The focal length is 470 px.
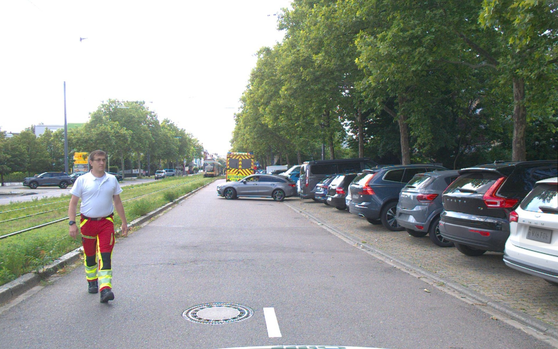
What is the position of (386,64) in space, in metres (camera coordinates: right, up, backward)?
(2.95, 2.94, -13.49)

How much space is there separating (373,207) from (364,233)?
0.74m

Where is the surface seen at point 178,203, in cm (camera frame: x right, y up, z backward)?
(-486, -141, -2170)

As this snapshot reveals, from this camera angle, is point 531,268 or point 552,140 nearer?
point 531,268

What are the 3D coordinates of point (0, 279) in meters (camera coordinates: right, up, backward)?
(-3.68, -1.33, -6.11)

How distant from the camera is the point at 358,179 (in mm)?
12433

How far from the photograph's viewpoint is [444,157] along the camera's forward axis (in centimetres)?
3469

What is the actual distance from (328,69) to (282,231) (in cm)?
1391

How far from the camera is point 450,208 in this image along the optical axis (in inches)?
317

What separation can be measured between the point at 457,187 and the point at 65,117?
53.1 m

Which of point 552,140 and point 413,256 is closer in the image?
point 413,256

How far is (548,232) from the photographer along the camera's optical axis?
5.43m

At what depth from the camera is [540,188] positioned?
6021 mm

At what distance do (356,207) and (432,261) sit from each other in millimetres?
4629

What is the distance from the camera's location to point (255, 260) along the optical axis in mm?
8293

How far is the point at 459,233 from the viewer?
305 inches

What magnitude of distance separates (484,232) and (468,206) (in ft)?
1.80

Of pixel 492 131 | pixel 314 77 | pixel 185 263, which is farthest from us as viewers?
pixel 492 131

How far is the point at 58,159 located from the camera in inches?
2638

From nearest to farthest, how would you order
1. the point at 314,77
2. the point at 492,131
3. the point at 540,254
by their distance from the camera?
the point at 540,254 → the point at 314,77 → the point at 492,131

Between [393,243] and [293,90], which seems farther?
[293,90]

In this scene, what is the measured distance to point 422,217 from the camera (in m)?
9.65

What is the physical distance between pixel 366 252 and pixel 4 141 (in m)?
49.6
